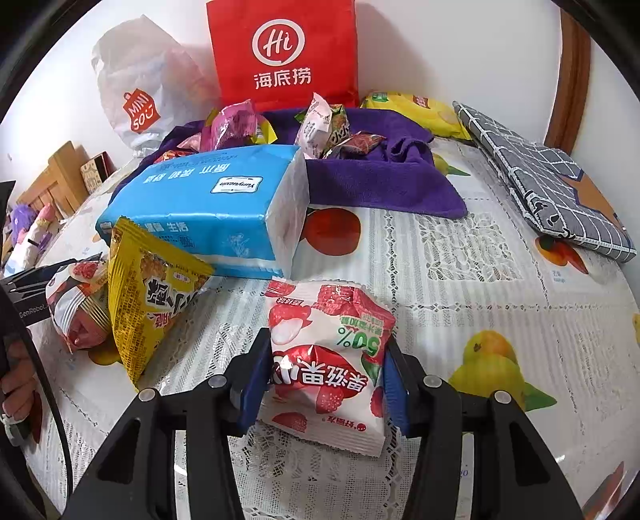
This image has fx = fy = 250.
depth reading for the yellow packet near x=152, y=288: 109 millimeters
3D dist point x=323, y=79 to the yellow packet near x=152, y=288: 352 millimeters
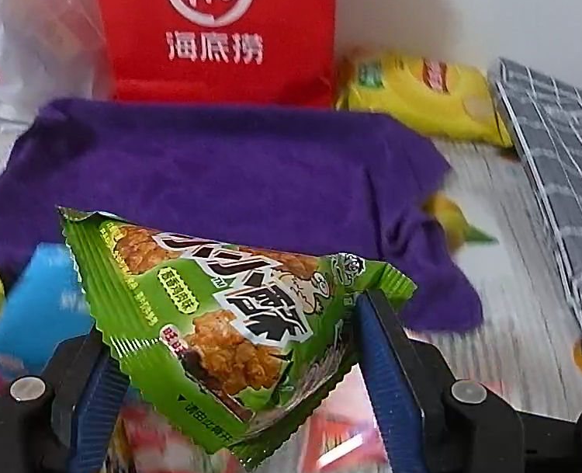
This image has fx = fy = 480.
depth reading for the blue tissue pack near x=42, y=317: 234 millimeters
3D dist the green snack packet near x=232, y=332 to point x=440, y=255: 266 millimeters
